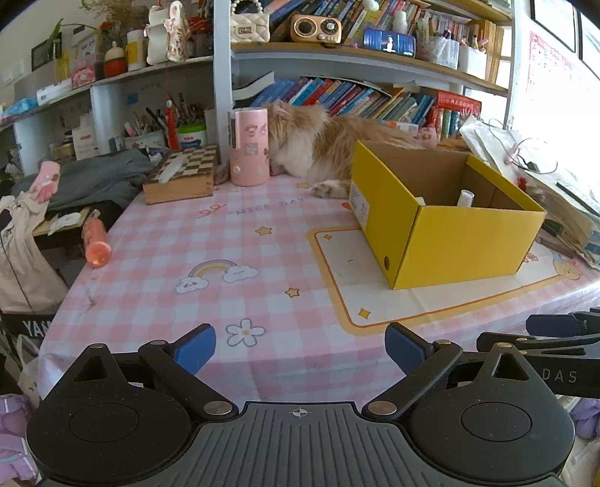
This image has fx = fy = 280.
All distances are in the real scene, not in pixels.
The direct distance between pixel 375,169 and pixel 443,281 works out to 17.1 cm.
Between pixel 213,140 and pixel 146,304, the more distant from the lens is pixel 213,140.
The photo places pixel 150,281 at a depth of 32.0 cm.
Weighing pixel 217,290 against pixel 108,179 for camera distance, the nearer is pixel 217,290.
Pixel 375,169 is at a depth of 34.4 cm.
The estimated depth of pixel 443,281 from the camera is 32.7 cm.
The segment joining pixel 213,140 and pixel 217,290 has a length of 55.9 cm.
